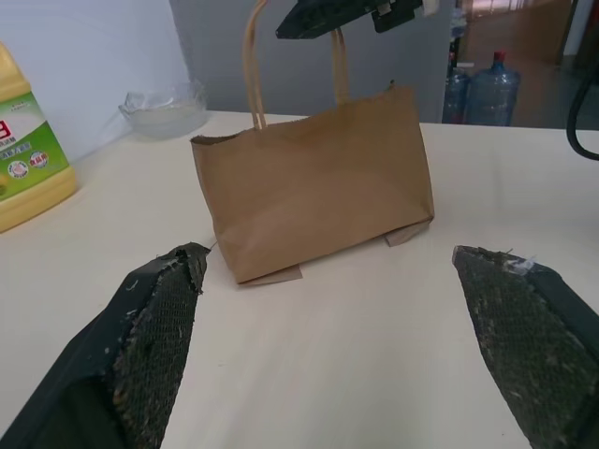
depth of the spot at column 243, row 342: 286 millimeters
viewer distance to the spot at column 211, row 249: 387 millimeters
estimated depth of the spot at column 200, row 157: 289 millimeters
